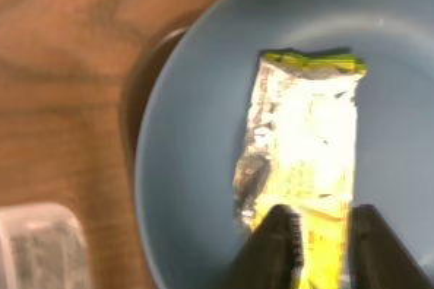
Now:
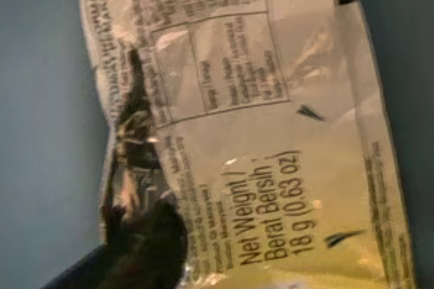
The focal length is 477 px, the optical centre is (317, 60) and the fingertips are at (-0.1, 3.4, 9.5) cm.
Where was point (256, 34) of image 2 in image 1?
[316, 108]
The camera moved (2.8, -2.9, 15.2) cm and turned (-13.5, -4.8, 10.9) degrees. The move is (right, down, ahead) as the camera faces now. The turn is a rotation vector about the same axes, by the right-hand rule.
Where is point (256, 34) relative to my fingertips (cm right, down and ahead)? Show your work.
Same point in image 1: (316, 108)
Lens distortion: small
With the camera's turn undone = (316, 108) rotated by (13.5, 4.8, -10.9) degrees = (354, -9)
Parallax in x = 354 - 256 = 98 px
Pixels from centre = 354 - 317 = 37 px
Depth = (focal length * move right - pixels from centre * move ahead) / parallax = (477 * 2.8 - 37 * 15.2) / 98 = (1335.6 - 562.4) / 98 = 773.2 / 98 = 7.9 cm
Right of the camera = (x - centre x) * depth / focal length = (256 - 317) * 7.9 / 477 = -1.0 cm
Down from the camera = (y - centre y) * depth / focal length = (34 - 60) * 7.9 / 477 = -0.4 cm
Offset = (right, down, depth) - fingertips = (-1.0, -0.4, 7.9) - (-0.1, 3.4, 9.5) = (-0.9, -3.8, -1.6) cm
Between the fingers? no
